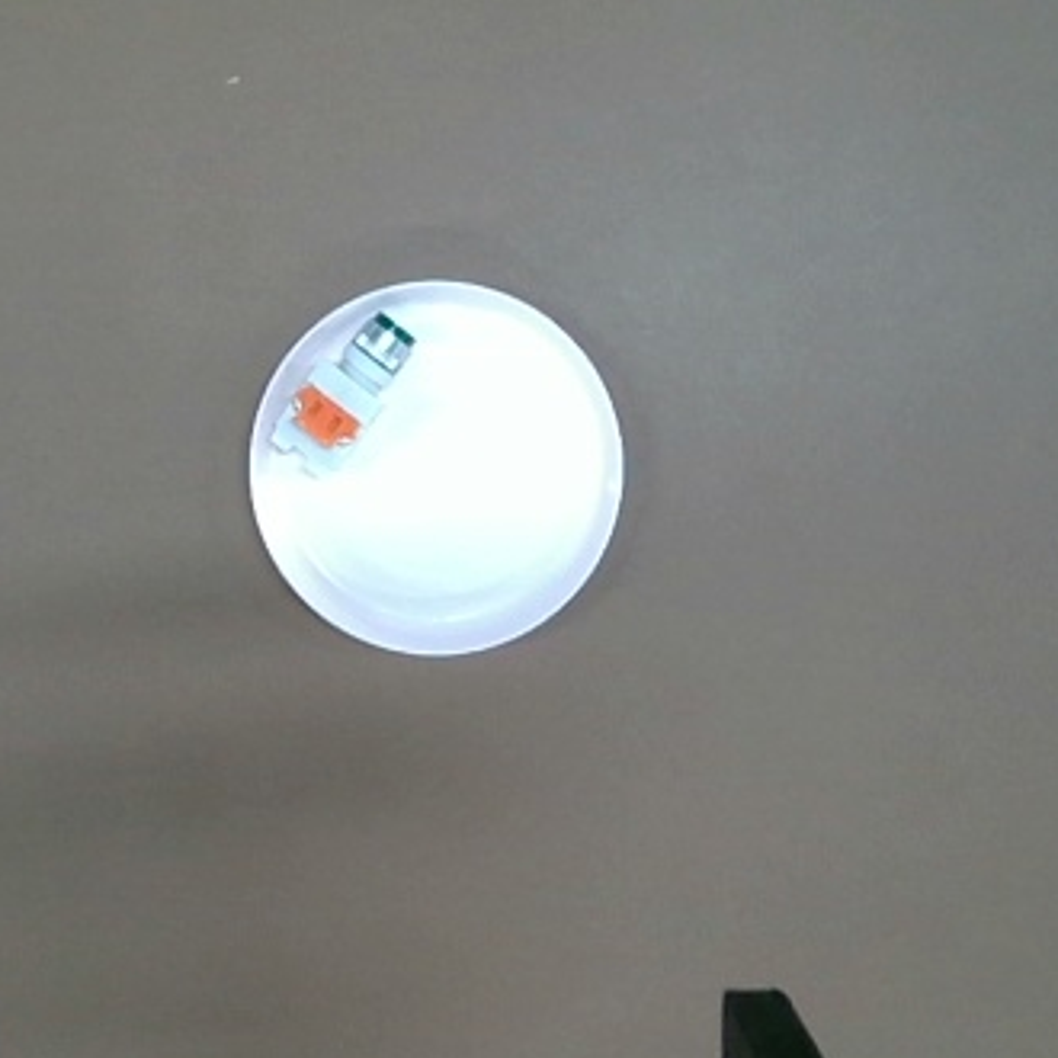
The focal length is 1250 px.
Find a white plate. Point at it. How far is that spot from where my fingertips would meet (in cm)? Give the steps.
Where the fingertips would meet: pixel (358, 1017), depth ≈ 16.4 cm
White plate: pixel (466, 520), depth ≈ 62.9 cm
Ahead = object depth − fingertip depth = 62.9 − 16.4 = 46.5 cm
Right of the fingertips ≈ 2.4 cm
Down from the fingertips ≈ -8.3 cm
Distance = √(ahead² + right² + down²) = √(46.5² + 2.4² + (-8.3)²) = 47.3 cm
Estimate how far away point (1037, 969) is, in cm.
64.8
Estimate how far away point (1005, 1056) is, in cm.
65.5
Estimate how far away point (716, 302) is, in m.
0.612
